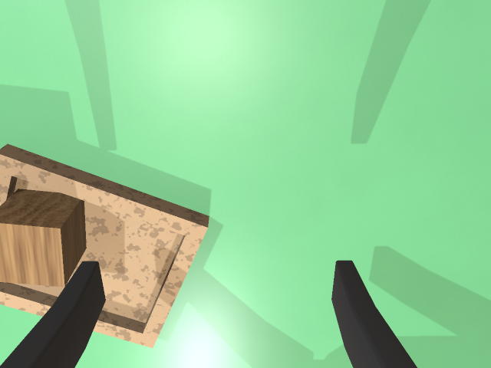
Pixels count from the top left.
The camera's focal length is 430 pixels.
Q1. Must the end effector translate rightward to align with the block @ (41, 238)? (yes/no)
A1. No.

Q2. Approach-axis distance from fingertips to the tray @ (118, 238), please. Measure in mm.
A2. The tray @ (118, 238) is 34 millimeters ahead.

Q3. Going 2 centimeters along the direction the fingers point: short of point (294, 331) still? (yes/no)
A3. Yes.

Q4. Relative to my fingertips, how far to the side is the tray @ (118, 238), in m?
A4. Maybe 0.05 meters to the left.

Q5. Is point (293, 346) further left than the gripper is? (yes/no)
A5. No.

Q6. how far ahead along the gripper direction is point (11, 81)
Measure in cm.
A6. Close to 4 centimeters.

